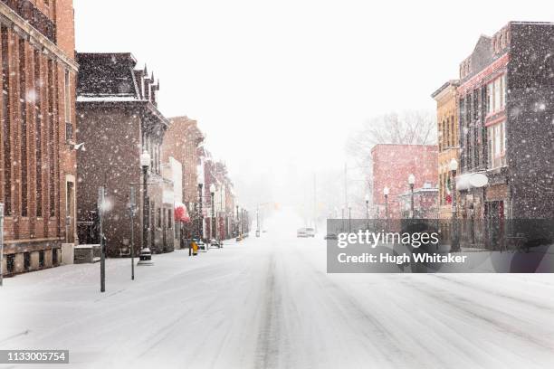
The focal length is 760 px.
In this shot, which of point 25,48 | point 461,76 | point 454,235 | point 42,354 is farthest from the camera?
point 461,76

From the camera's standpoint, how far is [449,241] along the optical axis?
170 ft

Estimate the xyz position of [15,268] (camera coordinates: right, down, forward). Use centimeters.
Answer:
(-896, 287, 2619)

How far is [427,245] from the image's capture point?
31500mm

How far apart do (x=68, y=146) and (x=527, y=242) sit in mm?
22893

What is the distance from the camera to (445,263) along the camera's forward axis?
105 ft

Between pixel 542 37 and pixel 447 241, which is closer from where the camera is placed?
pixel 542 37

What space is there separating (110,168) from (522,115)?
2239 cm

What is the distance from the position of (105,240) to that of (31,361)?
3200 cm

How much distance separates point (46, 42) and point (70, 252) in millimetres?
9004

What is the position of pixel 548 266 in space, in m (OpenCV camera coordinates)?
(10.66, 3.22, 30.03)

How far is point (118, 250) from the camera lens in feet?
135

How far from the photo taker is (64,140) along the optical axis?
3378 centimetres

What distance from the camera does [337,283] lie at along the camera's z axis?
2209 centimetres

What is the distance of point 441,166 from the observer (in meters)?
59.1

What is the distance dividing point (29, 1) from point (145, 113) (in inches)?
550

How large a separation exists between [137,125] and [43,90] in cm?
1119

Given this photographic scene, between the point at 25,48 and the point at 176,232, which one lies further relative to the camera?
the point at 176,232

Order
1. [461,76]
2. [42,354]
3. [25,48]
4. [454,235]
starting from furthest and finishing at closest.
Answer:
1. [461,76]
2. [454,235]
3. [25,48]
4. [42,354]

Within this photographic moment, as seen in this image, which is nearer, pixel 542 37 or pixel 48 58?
pixel 48 58

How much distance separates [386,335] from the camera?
37.5 feet

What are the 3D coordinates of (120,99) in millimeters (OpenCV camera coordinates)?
(-8530, -4673, 41719)

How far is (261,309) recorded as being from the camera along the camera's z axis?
15172 millimetres
